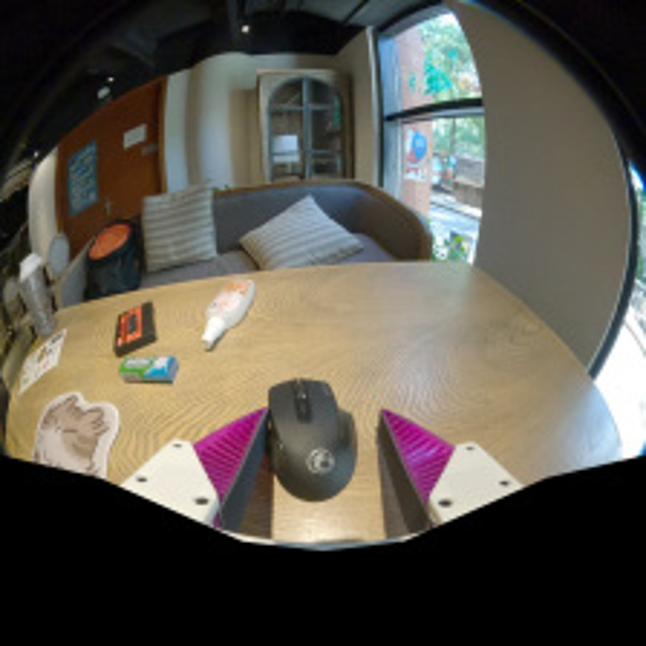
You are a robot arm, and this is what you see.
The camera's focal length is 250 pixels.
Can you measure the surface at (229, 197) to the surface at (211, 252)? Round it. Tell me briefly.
~0.30 meters

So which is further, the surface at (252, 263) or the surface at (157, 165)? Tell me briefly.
Looks like the surface at (157, 165).

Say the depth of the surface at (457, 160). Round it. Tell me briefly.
Estimated at 1.00 meters.

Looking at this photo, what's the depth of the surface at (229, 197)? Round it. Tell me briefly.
Around 1.13 meters.

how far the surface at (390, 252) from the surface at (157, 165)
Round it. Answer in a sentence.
That's roughly 2.50 meters.

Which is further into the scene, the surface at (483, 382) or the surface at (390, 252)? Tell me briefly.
The surface at (390, 252), by depth.

